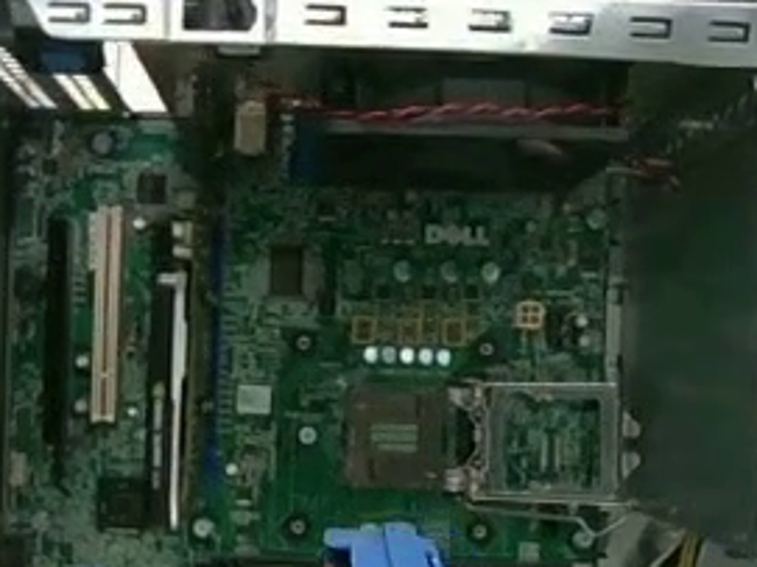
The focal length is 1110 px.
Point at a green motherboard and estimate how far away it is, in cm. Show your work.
Pixel: (266, 358)
Edge pixels: (9, 414), (621, 425)
Size in the image = √((621 − 9)² + (425 − 414)²) = 612 px
Physical size ≈ 24.6 cm
Distance from the camera = focal length × physical size ÷ size in the image = 1110 × 24.6 ÷ 612 = 44.6 cm
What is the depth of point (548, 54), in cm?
29.8
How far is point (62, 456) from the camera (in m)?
0.447
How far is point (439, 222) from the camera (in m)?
0.454
